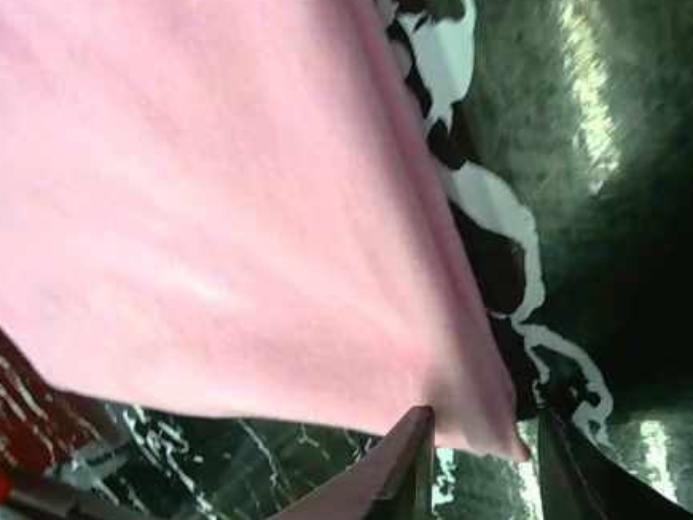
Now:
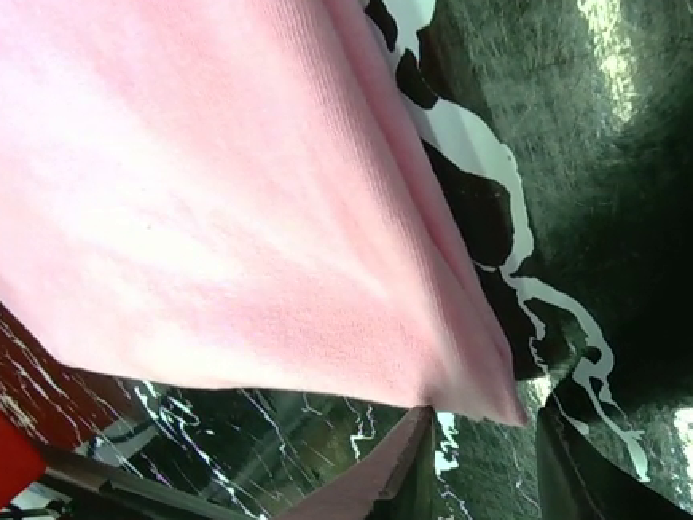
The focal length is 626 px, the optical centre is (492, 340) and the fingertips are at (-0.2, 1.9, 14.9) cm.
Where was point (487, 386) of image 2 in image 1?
[493, 420]
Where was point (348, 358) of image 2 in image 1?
[359, 392]
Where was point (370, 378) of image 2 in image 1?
[378, 411]
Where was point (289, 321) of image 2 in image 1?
[303, 355]
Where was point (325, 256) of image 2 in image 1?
[348, 297]
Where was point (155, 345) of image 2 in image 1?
[160, 372]
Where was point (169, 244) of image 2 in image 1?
[186, 277]
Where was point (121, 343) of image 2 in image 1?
[123, 369]
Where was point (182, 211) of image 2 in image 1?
[204, 247]
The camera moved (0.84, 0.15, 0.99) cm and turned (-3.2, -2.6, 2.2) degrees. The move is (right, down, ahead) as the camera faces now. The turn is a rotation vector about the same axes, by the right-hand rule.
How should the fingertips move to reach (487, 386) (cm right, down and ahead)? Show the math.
Match in image 1: (493, 420)
Lens distortion: small
With the camera's turn undone = (493, 420) rotated by (3.2, 2.6, -2.2) degrees = (524, 384)
Shift in x = 524 − 487 = 37 px
Pixels from centre = 524 − 492 = 32 px
Depth = (focal length × move right − pixels from centre × move ahead) / shift = (626 × 0.84 − 32 × 0.99) / 37 = (525.84 − 31.68) / 37 = 494.16 / 37 = 13.4 cm
Right of the camera = (x − centre x) × depth / focal length = (487 − 492) × 13.4 / 626 = -0.1 cm
Down from the camera = (y − centre y) × depth / focal length = (386 − 340) × 13.4 / 626 = 1.0 cm
From the fingertips = (right, down, depth) − fingertips = (-0.1, 1.0, 13.4) − (-0.2, 1.9, 14.9) = (0.1, -0.9, -1.5) cm
If I closed now, would that point be between the fingertips? maybe
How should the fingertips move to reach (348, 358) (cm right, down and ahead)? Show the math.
Match in image 1: (359, 392)
Lens distortion: small
With the camera's turn undone = (359, 392) rotated by (3.2, 2.6, -2.2) degrees = (390, 361)
Shift in x = 390 − 348 = 42 px
Pixels from centre = 390 − 492 = -102 px
Depth = (focal length × move right − pixels from centre × move ahead) / shift = (626 × 0.84 − (-102) × 0.99) / 42 = (525.84 − (-100.98)) / 42 = 626.82 / 42 = 14.9 cm
Right of the camera = (x − centre x) × depth / focal length = (348 − 492) × 14.9 / 626 = -3.4 cm
Down from the camera = (y − centre y) × depth / focal length = (358 − 340) × 14.9 / 626 = 0.4 cm
From the fingertips = (right, down, depth) − fingertips = (-3.4, 0.4, 14.9) − (-0.2, 1.9, 14.9) = (-3.2, -1.5, 0.0) cm
If I closed now, would that point be between the fingertips? maybe
